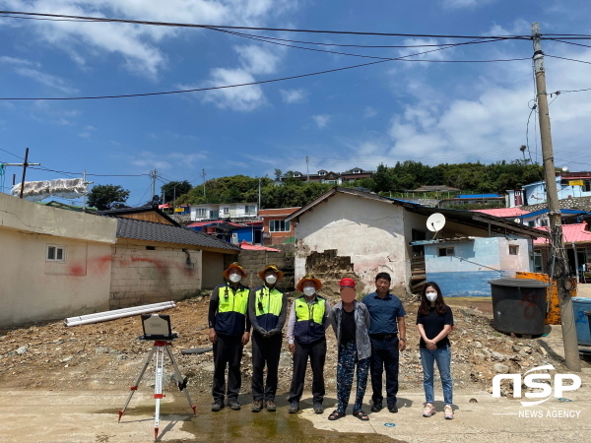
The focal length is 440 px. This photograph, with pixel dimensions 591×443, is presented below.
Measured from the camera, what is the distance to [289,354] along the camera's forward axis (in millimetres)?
7492

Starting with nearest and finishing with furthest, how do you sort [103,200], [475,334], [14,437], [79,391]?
[14,437] < [79,391] < [475,334] < [103,200]

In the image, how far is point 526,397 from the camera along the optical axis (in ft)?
19.4

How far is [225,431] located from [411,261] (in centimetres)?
1212

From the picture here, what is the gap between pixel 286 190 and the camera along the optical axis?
59469 mm

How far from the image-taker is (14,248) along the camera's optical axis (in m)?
10.7

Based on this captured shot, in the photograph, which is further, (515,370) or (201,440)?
(515,370)

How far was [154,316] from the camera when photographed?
4.71 meters

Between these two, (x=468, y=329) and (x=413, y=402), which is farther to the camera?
(x=468, y=329)

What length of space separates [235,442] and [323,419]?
44.7 inches

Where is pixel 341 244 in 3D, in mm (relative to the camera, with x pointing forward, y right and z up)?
(16875, 1747, -883)

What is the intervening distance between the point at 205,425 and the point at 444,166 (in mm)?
76087

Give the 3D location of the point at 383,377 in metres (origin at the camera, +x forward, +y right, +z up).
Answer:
(6.57, 1.31, -2.32)

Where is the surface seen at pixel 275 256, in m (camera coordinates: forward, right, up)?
(19.55, -0.89, -1.54)

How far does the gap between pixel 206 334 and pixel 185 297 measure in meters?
7.82

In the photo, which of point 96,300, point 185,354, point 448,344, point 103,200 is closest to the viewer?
point 448,344

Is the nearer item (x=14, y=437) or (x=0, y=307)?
(x=14, y=437)

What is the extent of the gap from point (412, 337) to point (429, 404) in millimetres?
3645

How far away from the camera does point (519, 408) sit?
5477 mm

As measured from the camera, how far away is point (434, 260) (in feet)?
49.8

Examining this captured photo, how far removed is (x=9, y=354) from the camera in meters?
7.95

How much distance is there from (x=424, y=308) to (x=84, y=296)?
34.9ft

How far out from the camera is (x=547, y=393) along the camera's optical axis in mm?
6078
